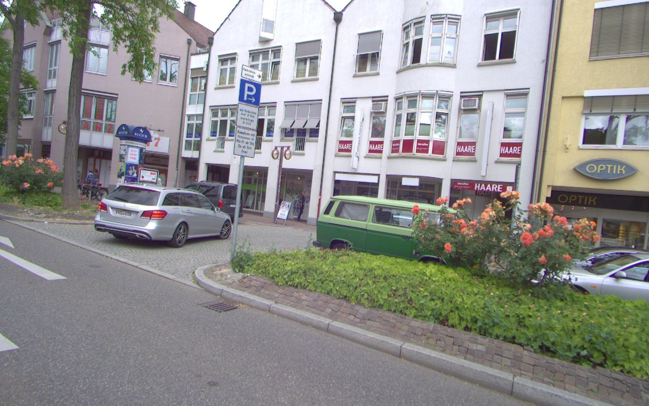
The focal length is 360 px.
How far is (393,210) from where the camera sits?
29.9ft

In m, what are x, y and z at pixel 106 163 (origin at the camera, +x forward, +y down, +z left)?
(29.37, -3.12, 18.04)

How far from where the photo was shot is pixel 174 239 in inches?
351

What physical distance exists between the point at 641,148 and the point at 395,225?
10352 millimetres

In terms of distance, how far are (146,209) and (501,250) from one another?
24.3 ft

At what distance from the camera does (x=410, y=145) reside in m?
17.2

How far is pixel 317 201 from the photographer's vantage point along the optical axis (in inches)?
788

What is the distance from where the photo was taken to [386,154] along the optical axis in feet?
59.2

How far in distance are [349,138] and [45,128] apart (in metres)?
24.6

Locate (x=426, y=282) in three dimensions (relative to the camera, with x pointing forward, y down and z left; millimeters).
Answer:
(5499, 1183, -1572)

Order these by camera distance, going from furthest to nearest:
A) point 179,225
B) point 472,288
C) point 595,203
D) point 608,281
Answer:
point 595,203 → point 179,225 → point 608,281 → point 472,288

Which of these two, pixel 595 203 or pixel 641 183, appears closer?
pixel 641 183

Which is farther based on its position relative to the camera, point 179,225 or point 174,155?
point 174,155

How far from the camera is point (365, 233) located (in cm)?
933

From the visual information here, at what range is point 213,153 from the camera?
80.4 ft

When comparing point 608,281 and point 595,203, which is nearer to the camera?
point 608,281

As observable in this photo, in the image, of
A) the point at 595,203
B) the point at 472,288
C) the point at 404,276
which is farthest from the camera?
the point at 595,203

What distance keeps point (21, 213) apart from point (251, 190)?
16.2 m

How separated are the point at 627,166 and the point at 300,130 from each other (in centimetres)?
1683

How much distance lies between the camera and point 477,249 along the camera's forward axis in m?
5.75

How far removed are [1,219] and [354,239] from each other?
9921mm

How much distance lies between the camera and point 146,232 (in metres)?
8.16

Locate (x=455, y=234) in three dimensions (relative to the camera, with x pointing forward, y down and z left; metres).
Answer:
(6.37, 0.55, -2.34)
